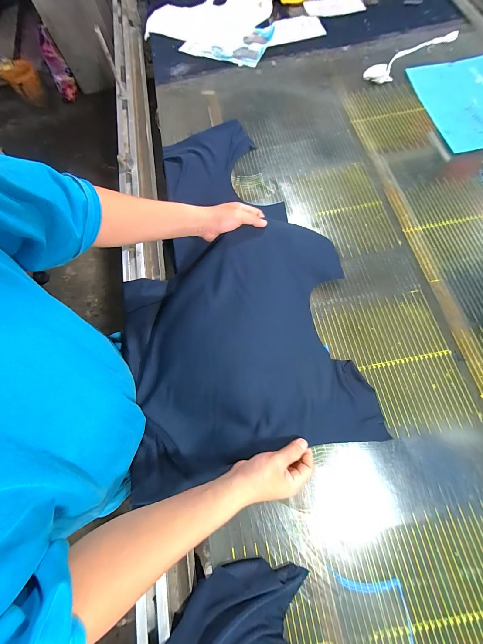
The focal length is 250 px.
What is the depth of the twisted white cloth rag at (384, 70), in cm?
82.5
